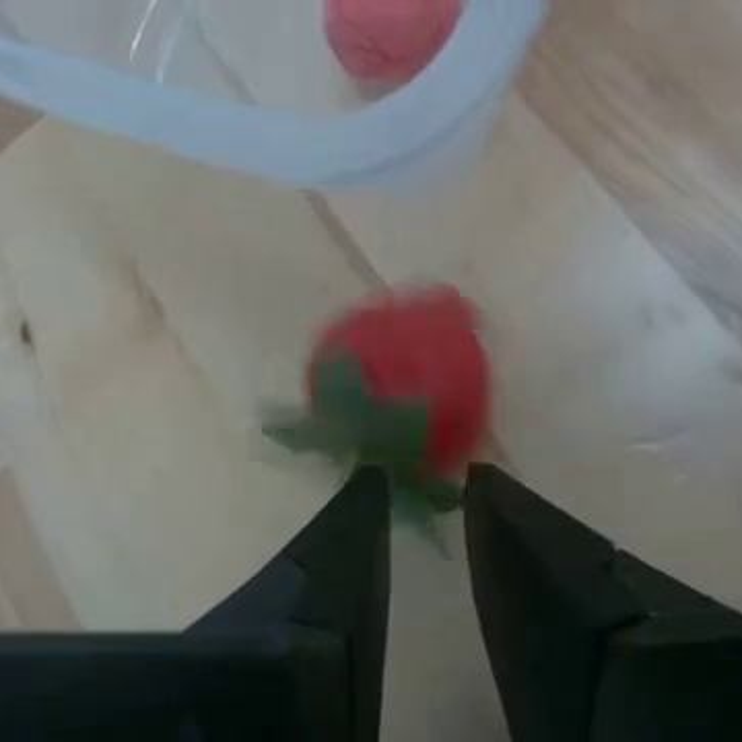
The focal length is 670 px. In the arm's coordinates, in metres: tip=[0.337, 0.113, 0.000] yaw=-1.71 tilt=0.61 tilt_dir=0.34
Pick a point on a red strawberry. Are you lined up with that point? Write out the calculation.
Red strawberry: pixel (405, 382)
Going straight down, the gripper lands at: (442, 489)
Gap right in the image ≈ -0.005 m
Gap up in the image ≈ 0.019 m
Image right, in the arm's axes = (cos(yaw), sin(yaw)) = (cos(-1.71), sin(-1.71)) = (-0.139, -0.990)
Image up, in the arm's axes = (-sin(yaw), cos(yaw)) = (0.990, -0.139)
Move = gap right × image right + gap up × image up = -0.005 × (-0.139, -0.990) + 0.019 × (0.990, -0.139) = (0.020, 0.002) m
Goal = tip + move = (0.337, 0.113) + (0.020, 0.002) = (0.357, 0.115) m
Length of the move = √(0.020² + 0.002²) = 0.02010 m
Lined up (within 0.02 m)? 0.02010 ≥ 0.02, so no
